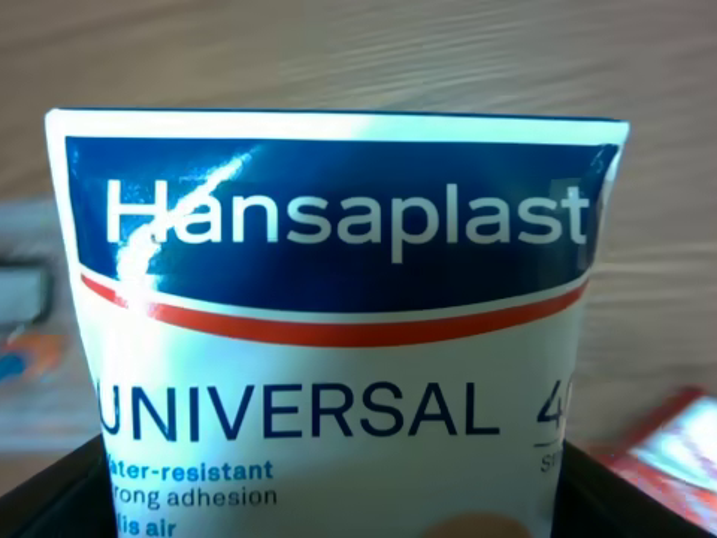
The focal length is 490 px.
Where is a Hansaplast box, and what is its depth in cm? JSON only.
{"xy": [342, 299], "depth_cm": 6.0}
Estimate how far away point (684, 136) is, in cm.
29.1
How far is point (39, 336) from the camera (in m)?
0.356
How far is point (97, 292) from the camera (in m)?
0.061
